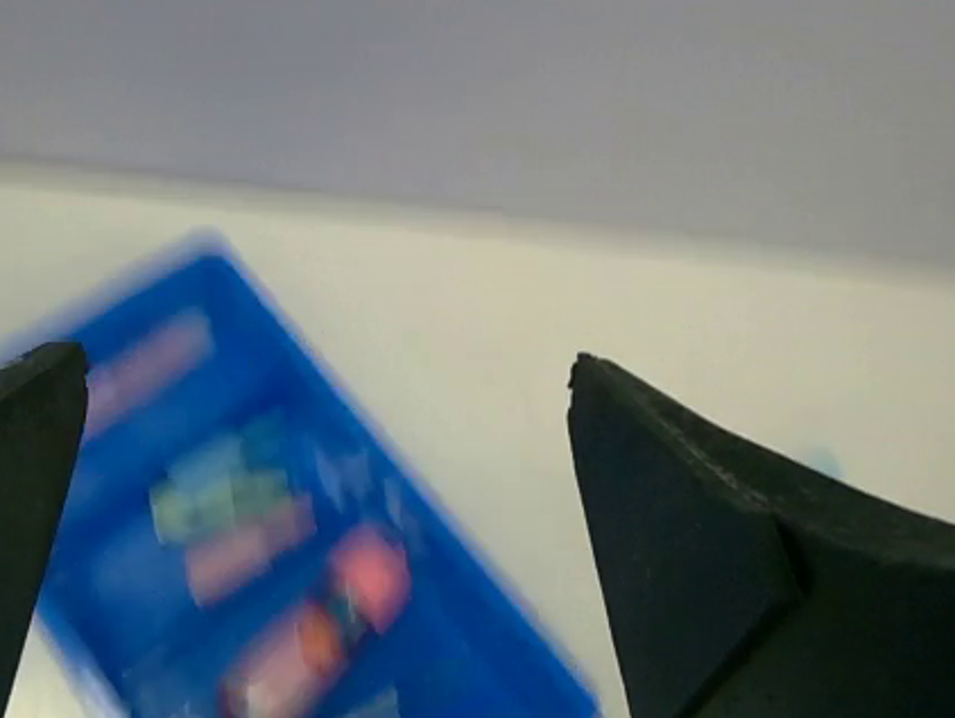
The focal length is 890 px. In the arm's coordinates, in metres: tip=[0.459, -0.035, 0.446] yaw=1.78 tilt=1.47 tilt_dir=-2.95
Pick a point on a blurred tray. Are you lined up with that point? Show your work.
Blurred tray: pixel (539, 682)
Spot straight below the gripper: (245, 701)
Error right in the picture ≈ 0.153 m
Error up in the picture ≈ 0.009 m
Picture right, in the arm's axes = (cos(yaw), sin(yaw)) = (cos(1.78), sin(1.78)) = (-0.208, 0.978)
Picture up, in the arm's axes = (-sin(yaw), cos(yaw)) = (-0.978, -0.208)
Move = error right × picture right + error up × picture up = 0.153 × (-0.208, 0.978) + 0.009 × (-0.978, -0.208) = (-0.041, 0.148) m
Goal = tip + move = (0.459, -0.035) + (-0.041, 0.148) = (0.418, 0.113) m
Length of the move = √((-0.041)² + 0.148²) = 0.154 m
Lined up (within 0.02 m)? 0.154 ≥ 0.02, so no
